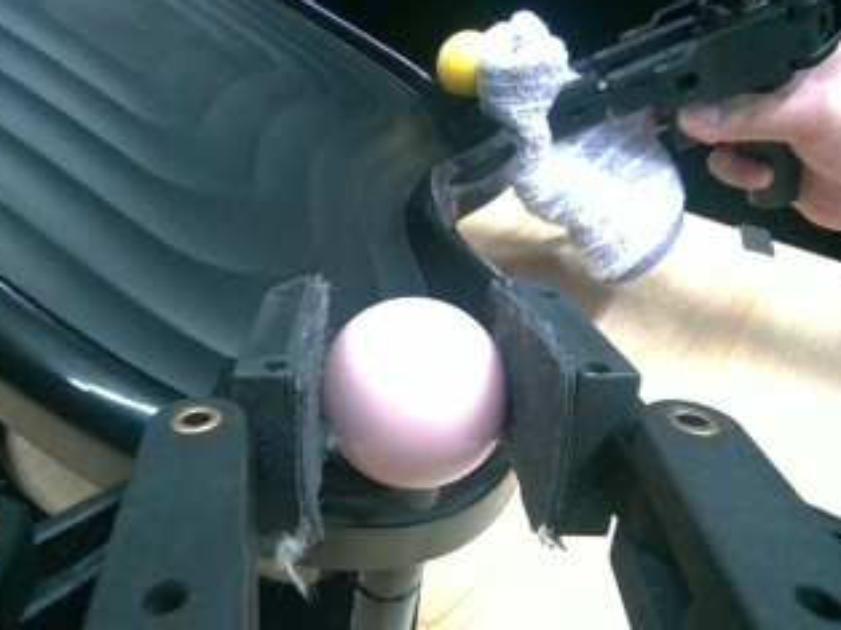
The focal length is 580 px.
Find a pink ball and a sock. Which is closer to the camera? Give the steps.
Pink ball: at (413, 390), depth ≈ 8.9 cm
Sock: at (598, 183), depth ≈ 29.0 cm
Depths: 8.9 < 29.0
Closer: pink ball
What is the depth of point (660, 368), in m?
0.32
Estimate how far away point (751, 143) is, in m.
0.29
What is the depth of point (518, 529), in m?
0.23
